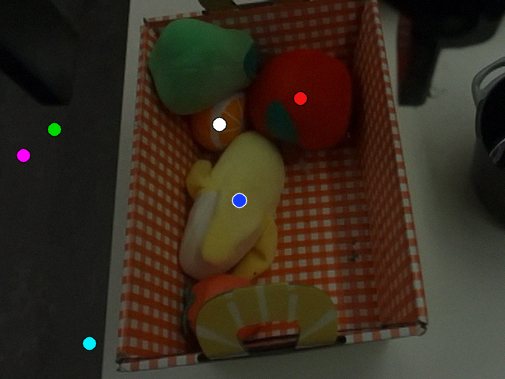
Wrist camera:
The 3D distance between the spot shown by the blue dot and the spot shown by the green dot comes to 1.27 meters.
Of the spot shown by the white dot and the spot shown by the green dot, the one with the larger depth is the spot shown by the green dot.
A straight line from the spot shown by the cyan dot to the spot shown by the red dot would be 1.03 meters long.
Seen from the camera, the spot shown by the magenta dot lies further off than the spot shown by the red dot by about 1.13 meters.
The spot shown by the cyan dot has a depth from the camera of 1.32 meters.
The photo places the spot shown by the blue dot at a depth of 0.42 meters.
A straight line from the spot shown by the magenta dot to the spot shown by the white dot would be 1.21 meters long.
